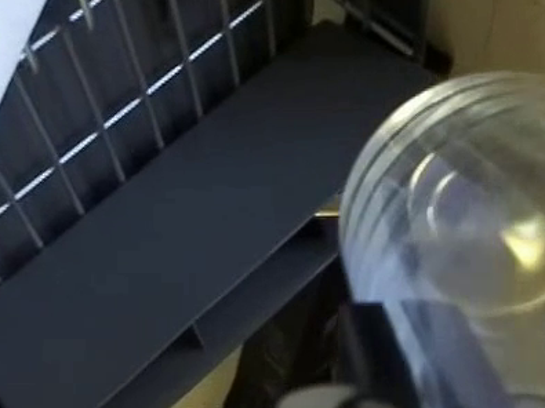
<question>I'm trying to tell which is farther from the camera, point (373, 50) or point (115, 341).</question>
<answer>Point (373, 50)</answer>
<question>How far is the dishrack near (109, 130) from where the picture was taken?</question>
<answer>~553 mm</answer>
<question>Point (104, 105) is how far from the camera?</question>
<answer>~537 mm</answer>
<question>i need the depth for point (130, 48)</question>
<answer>~520 mm</answer>
